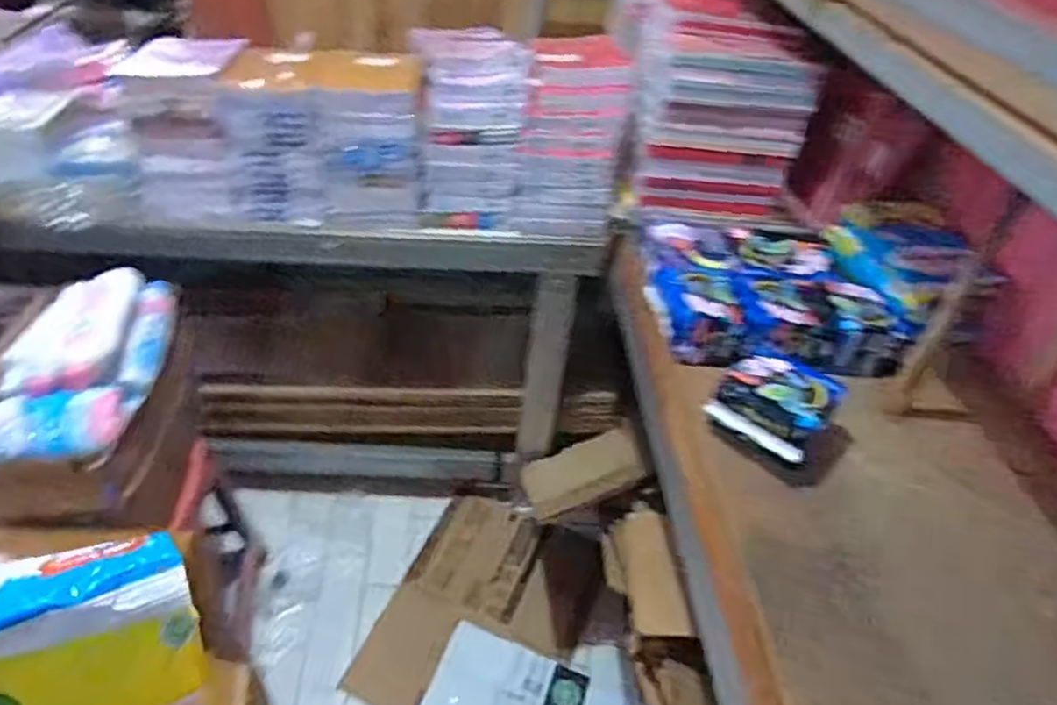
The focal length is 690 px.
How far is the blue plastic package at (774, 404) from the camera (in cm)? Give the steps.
Edges: (724, 372), (827, 429)
Actual span ≈ 14.8 cm
Span in pixels = √((827 − 724)² + (429 − 372)²) = 118 px
Distance from the camera = focal length × actual span / span in pixels = 690 × 14.8 / 118 = 86.5 cm
